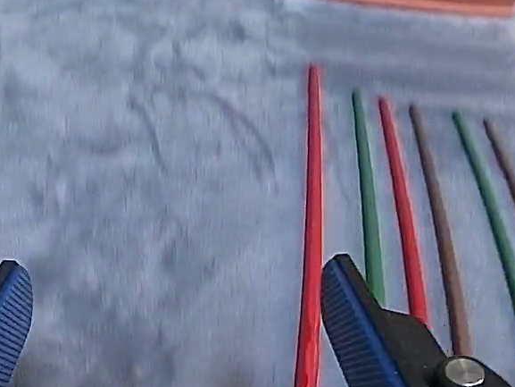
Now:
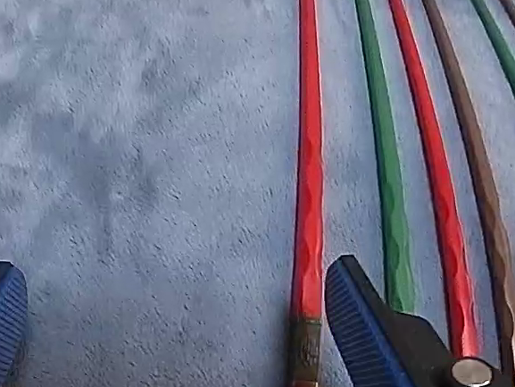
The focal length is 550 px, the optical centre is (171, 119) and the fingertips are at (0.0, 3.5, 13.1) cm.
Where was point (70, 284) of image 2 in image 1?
out of view
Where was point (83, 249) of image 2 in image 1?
out of view
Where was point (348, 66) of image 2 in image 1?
[348, 242]
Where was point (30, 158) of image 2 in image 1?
[64, 335]
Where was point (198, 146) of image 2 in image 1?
[212, 327]
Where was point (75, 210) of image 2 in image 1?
[104, 383]
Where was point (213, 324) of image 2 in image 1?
out of view
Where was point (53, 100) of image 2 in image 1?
[83, 279]
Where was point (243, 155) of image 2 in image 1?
[250, 335]
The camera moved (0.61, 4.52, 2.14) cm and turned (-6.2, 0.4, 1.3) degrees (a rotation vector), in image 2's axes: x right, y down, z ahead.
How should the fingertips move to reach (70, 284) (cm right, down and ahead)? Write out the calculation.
In image 1: out of view, so can't triangulate
Estimated depth: about 14.5 cm
Right of the camera: about -2.8 cm
Down from the camera: about 4.5 cm
From the fingertips = (right, down, depth) - fingertips = (-2.8, 4.5, 14.5) - (0.0, 3.5, 13.1) = (-2.8, 1.0, 1.4) cm
Between the fingers? maybe
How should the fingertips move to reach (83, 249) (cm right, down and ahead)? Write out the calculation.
In image 1: out of view, so can't triangulate
Estimated depth: about 15.2 cm
Right of the camera = (x - centre x) * depth / focal length = (83 - 171) * 15.2 / 550 = -2.4 cm
Down from the camera = (y - centre y) * depth / focal length = (249 - 119) * 15.2 / 550 = 3.6 cm
From the fingertips = (right, down, depth) - fingertips = (-2.4, 3.6, 15.2) - (0.0, 3.5, 13.1) = (-2.4, 0.1, 2.1) cm
Between the fingers? no
